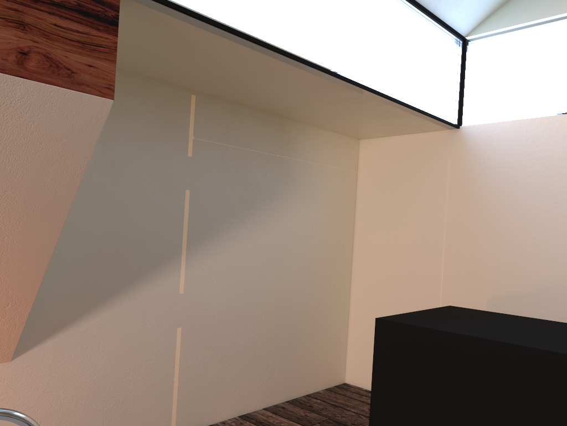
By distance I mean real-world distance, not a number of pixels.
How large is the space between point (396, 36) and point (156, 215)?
66.0 inches

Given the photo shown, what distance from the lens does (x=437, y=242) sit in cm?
335

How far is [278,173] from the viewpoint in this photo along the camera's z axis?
321 cm

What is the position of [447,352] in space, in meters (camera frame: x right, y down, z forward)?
(0.71, 0.52, 2.13)

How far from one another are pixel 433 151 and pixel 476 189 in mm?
421

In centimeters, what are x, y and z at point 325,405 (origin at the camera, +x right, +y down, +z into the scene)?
(29, 118, 336)

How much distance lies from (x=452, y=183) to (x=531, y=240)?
62 cm

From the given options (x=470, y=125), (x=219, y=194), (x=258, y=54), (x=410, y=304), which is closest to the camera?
(x=258, y=54)

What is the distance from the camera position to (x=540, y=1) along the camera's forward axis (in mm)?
3005

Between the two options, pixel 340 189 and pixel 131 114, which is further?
pixel 340 189

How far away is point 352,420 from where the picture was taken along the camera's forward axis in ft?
10.2

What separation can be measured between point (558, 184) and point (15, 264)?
281cm

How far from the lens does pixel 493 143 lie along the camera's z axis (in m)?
3.13

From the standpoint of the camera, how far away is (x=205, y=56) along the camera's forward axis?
2164mm

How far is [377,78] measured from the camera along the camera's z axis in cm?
267

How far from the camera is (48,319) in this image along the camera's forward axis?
7.24ft

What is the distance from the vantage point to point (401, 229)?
355 cm

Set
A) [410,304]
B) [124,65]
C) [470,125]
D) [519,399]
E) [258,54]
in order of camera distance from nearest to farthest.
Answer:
1. [519,399]
2. [258,54]
3. [124,65]
4. [470,125]
5. [410,304]

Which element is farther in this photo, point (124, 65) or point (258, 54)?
point (124, 65)

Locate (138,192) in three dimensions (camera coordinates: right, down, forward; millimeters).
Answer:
(-737, -202, 2487)

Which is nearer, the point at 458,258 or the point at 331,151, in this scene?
the point at 458,258

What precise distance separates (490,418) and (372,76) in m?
1.75

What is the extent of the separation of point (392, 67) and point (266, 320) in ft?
5.67
